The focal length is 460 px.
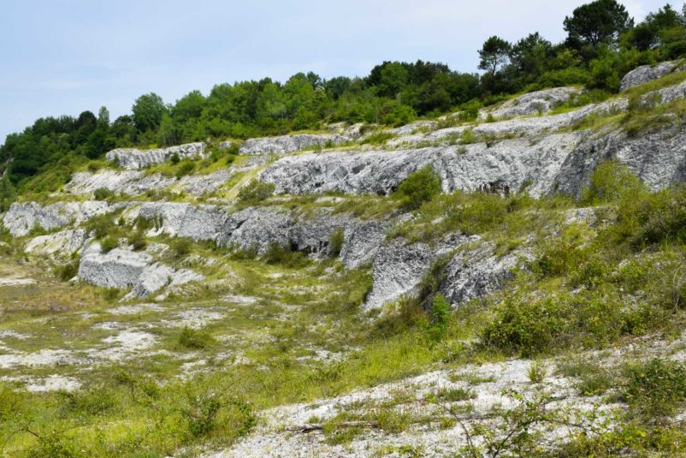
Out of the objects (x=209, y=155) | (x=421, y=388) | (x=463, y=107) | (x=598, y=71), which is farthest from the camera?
(x=209, y=155)

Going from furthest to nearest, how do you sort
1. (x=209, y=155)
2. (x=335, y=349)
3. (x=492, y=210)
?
(x=209, y=155) > (x=492, y=210) > (x=335, y=349)

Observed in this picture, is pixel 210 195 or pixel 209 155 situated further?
pixel 209 155

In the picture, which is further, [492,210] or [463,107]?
[463,107]

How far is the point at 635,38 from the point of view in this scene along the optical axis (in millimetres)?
61354

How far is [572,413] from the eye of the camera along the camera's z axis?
22.8ft

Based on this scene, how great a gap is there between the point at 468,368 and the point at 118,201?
2568 inches

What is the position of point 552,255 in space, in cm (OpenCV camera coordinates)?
(676, 85, 1497)

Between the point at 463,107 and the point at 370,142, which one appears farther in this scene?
the point at 463,107

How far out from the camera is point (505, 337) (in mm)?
11090

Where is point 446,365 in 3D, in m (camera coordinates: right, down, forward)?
(2.39, 3.17, 10.82)

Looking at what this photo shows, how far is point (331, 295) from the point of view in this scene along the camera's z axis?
27.0 meters

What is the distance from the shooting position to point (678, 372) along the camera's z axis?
22.7 ft

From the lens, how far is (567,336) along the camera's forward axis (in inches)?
413

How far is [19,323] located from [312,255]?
18.4 m

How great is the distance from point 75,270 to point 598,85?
59434mm

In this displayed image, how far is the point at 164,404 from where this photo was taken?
11370 mm

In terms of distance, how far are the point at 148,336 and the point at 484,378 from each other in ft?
51.5

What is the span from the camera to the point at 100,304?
1388 inches

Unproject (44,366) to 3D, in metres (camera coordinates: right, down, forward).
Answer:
(-10.43, 4.80, 16.27)

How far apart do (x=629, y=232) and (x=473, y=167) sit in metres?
18.9

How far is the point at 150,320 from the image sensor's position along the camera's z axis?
2278 centimetres

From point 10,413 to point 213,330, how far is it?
9.62 meters
